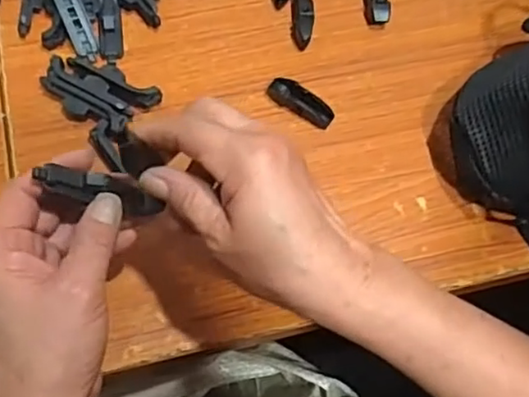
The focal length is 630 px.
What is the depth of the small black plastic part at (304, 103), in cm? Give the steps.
Edges: (269, 83), (333, 120)
Physical size ≈ 5.6 cm
Apparent size = sqrt((333 - 269)^2 + (120 - 83)^2) = 74 px
Distance from the camera = focal length * physical size / apparent size = 630 * 5.6 / 74 = 47.7 cm
